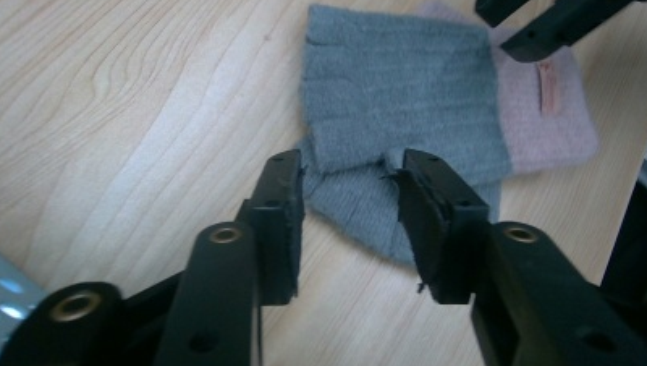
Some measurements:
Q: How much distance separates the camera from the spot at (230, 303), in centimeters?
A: Approx. 5.8 centimeters
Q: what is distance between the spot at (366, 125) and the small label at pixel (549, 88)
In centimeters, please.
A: Approx. 10.0 centimeters
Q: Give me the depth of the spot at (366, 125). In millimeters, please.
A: Approx. 180 millimeters
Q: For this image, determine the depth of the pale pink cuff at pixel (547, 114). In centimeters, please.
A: Approx. 18.2 centimeters
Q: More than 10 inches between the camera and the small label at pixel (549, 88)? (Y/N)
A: N
